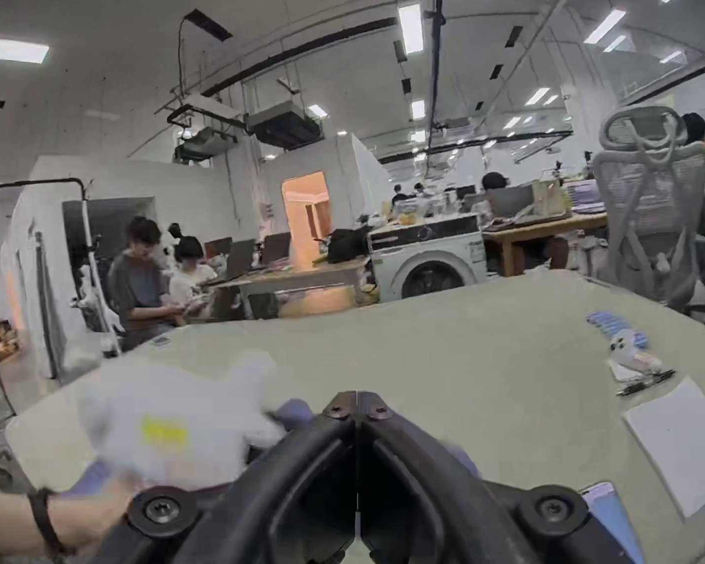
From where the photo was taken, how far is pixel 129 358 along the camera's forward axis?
3.158 ft

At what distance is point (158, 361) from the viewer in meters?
0.896

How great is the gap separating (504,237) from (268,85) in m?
7.139

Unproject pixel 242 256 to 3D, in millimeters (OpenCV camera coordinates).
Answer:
(-647, -146, 1569)

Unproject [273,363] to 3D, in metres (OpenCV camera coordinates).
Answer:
(-0.226, 0.234, 0.773)

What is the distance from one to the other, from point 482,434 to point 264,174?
7038 mm

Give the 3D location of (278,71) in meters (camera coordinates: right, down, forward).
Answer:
(-1.807, -5.027, 5.392)

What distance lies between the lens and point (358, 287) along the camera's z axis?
1.557m

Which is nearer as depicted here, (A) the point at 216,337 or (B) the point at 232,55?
(A) the point at 216,337

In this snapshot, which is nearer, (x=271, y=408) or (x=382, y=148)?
(x=271, y=408)

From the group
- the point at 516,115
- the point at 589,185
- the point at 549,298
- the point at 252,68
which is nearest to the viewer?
the point at 549,298

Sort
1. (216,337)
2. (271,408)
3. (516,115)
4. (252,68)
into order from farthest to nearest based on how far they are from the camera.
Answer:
1. (516,115)
2. (252,68)
3. (216,337)
4. (271,408)

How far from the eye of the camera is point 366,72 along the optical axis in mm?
5960

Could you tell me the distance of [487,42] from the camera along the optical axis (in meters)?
4.811

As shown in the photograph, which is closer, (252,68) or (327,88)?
(252,68)

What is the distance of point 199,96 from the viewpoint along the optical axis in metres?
3.250

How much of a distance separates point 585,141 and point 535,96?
1.991 metres

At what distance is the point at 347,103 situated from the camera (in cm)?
682.4

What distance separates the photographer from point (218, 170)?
5.897m

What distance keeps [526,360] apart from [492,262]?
3.481 feet

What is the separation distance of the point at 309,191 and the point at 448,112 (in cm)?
471.9

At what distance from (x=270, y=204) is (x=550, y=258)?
611.9cm

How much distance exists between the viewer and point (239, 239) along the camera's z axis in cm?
618.7
